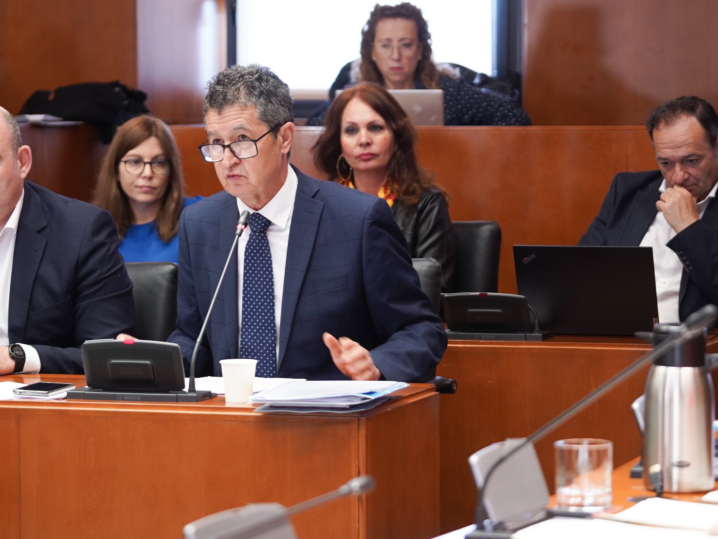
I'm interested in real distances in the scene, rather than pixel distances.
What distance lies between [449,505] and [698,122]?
144 cm

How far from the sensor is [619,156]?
8807 mm

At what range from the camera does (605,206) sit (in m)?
7.88

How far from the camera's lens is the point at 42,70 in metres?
12.1

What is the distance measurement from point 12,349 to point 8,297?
532mm

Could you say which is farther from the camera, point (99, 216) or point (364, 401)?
point (99, 216)

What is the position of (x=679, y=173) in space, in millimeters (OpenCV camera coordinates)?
(959, -286, 7381)

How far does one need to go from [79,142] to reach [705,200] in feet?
11.2

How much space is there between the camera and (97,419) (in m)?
4.24

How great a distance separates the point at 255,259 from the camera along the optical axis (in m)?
5.38

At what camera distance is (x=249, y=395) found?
432 cm

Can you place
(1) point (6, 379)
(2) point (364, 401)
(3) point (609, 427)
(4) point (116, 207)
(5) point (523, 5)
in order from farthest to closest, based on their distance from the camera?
(5) point (523, 5) → (4) point (116, 207) → (3) point (609, 427) → (1) point (6, 379) → (2) point (364, 401)

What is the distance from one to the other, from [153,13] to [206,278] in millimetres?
6685

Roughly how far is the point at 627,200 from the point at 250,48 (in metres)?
5.36

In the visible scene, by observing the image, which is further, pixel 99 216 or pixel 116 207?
pixel 116 207

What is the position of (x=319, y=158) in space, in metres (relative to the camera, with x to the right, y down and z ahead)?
(-0.13, -0.37, 8.20)

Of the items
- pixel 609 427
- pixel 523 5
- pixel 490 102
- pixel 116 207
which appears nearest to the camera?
pixel 609 427

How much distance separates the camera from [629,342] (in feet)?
21.0

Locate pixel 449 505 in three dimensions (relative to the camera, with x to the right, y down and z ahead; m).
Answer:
(0.25, 0.64, 6.72)

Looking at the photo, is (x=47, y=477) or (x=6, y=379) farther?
(x=6, y=379)

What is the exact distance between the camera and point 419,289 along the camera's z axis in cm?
545

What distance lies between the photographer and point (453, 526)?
680cm

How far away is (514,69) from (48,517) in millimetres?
8345
